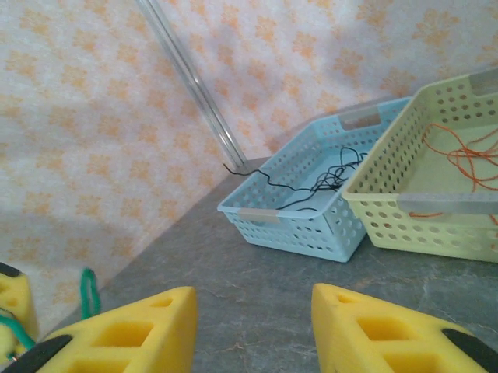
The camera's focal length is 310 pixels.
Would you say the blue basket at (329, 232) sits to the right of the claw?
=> Yes.
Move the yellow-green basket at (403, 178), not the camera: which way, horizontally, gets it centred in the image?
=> Left.
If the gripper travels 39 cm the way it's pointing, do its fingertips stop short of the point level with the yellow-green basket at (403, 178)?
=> No.
